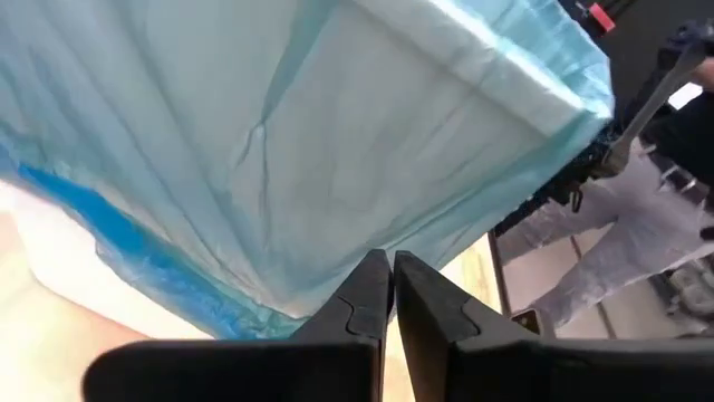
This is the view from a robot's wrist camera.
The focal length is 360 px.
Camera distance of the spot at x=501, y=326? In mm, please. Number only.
62
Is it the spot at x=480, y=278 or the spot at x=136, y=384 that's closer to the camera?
spot at x=136, y=384
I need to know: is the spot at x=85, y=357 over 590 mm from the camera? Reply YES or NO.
NO
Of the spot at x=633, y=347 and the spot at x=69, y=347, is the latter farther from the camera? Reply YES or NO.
YES
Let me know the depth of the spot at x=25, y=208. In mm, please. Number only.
270
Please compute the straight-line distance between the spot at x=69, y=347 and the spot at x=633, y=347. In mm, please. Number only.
308
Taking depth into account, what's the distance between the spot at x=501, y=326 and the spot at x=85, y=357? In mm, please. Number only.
283
